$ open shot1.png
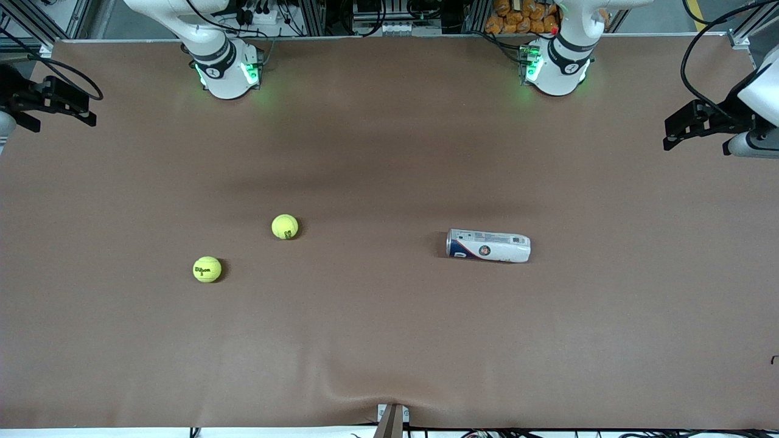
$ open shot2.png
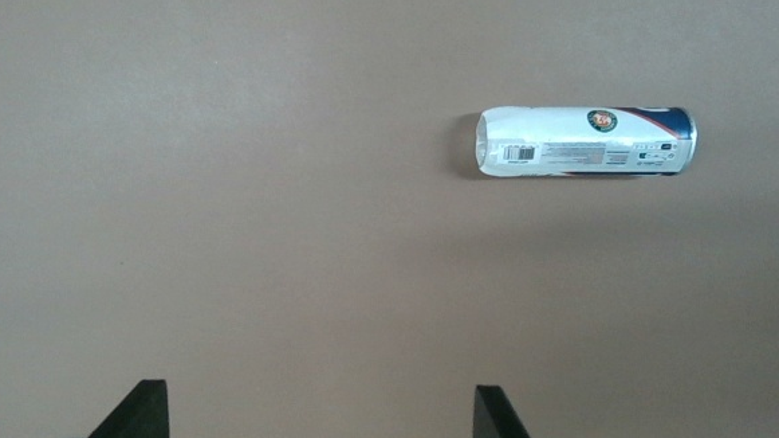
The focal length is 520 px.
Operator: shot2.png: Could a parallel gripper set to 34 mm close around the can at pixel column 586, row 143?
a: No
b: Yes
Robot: a: No
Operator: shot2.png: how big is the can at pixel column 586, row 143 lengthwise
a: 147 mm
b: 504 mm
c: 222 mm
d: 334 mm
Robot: c: 222 mm
